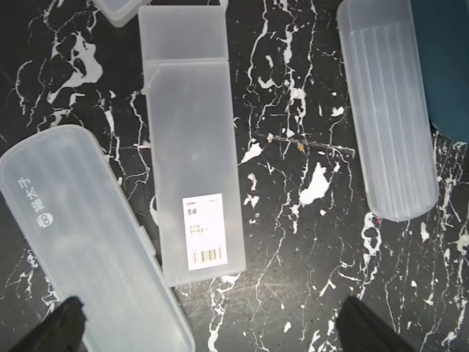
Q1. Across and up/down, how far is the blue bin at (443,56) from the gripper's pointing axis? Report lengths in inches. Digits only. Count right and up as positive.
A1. 8.5, 1.8

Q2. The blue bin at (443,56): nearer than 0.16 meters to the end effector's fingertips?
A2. No

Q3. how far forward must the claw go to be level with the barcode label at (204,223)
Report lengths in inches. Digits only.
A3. 4.7

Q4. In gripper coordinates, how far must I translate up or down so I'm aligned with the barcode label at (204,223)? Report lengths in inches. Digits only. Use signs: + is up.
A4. -2.5

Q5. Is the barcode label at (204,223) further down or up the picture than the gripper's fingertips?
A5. Up

